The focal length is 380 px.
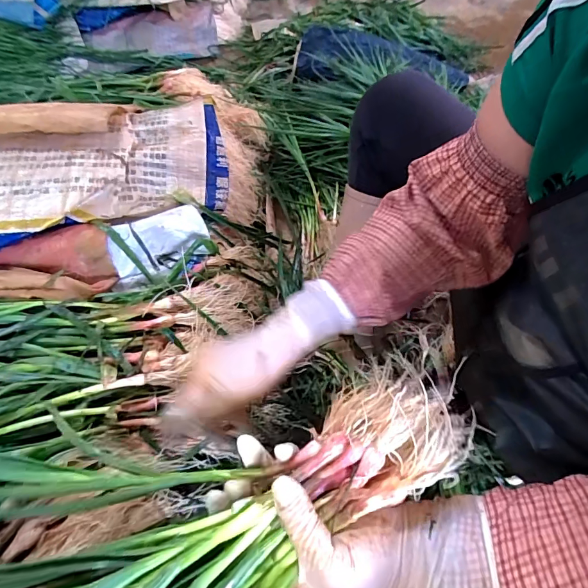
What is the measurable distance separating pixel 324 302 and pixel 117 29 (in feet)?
4.656

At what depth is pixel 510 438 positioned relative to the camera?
0.455m

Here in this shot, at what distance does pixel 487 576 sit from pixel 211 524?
0.184 meters

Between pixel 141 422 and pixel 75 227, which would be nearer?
pixel 141 422

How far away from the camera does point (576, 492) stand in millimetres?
279

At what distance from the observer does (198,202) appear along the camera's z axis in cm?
65.9

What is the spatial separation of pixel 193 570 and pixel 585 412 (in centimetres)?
32.7

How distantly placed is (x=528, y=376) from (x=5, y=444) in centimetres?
49.0

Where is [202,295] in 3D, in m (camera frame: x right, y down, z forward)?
(-0.117, -0.002, 0.524)

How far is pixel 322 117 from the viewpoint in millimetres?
778

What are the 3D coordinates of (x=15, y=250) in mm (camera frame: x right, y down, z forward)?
(-389, -67, 569)

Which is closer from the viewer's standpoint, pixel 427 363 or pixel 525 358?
pixel 525 358

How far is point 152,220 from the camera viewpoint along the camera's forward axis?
0.580m

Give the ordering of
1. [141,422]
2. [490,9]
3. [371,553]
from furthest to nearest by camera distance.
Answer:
[490,9], [141,422], [371,553]

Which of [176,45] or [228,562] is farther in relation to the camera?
[176,45]

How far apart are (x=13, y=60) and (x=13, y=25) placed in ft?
0.424

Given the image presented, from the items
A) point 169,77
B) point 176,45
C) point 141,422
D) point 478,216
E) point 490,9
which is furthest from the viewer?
point 490,9

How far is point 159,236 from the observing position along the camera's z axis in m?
0.591

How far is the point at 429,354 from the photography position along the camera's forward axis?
62.2cm

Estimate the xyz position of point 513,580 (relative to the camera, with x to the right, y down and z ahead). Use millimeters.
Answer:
(142, 180, 263)

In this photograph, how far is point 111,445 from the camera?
437 mm

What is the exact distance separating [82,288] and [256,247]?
317 millimetres

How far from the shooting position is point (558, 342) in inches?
13.07
